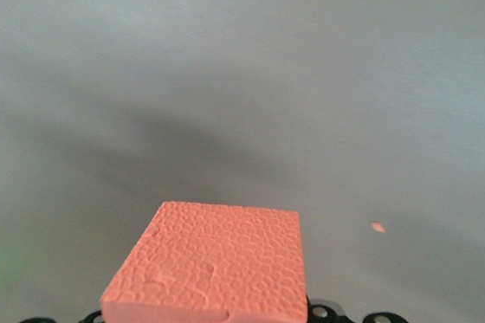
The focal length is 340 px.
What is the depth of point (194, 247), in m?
0.129
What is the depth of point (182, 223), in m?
0.143
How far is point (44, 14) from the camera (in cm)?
42.1
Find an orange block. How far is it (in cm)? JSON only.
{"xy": [208, 290], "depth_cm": 10.9}
